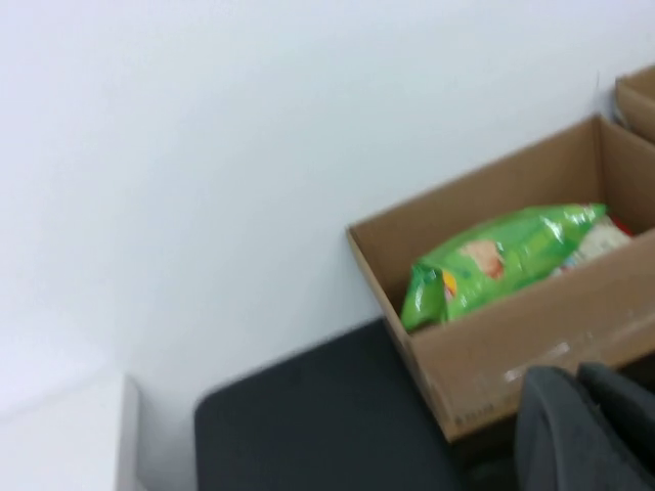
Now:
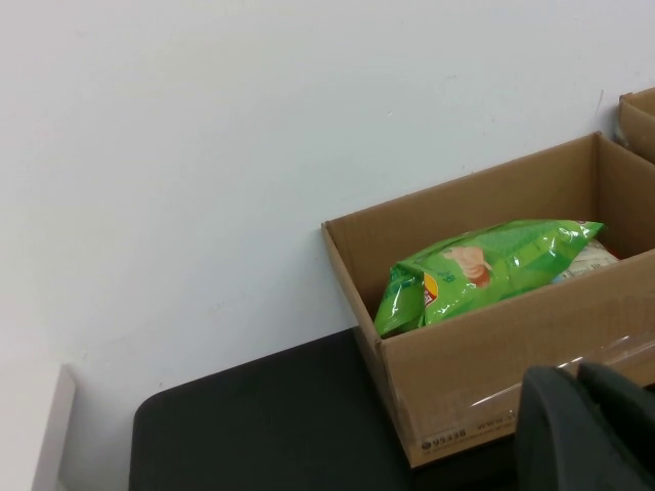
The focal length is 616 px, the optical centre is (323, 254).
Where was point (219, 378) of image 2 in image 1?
[266, 374]
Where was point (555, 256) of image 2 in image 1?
[562, 242]
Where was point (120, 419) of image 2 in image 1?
[181, 418]
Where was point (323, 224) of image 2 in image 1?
[346, 227]
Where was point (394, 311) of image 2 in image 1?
[418, 306]
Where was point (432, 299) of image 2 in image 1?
[452, 295]
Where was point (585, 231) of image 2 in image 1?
[590, 214]
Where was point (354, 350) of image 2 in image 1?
[386, 336]
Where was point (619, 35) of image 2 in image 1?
[610, 21]
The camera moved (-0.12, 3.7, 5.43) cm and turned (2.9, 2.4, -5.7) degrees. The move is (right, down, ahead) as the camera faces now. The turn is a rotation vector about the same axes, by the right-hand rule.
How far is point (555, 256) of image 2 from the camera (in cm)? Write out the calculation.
Same point in image 1: (562, 242)
Lens distortion: small
With the camera's turn undone = (562, 242) rotated by (-2.9, -2.4, 5.7) degrees = (532, 295)
Parallax in y = 295 - 256 = 39 px
Pixels from centre = 295 - 254 = 41 px
Depth = (focal length * move down - pixels from centre * move ahead) / parallax = (616 * 3.7 - 41 * 5.43) / 39 = (2279.2 - 222.63) / 39 = 2056.57 / 39 = 52.7 cm
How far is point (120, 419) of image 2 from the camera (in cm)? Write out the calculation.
Same point in image 1: (181, 418)
Lens distortion: small
With the camera's turn undone = (181, 418) rotated by (-2.9, -2.4, 5.7) degrees = (134, 437)
Parallax in y = 437 - 419 = 18 px
Pixels from centre = 437 - 254 = 183 px
Depth = (focal length * move down - pixels from centre * move ahead) / parallax = (616 * 3.7 - 183 * 5.43) / 18 = (2279.2 - 993.69) / 18 = 1285.51 / 18 = 71.4 cm
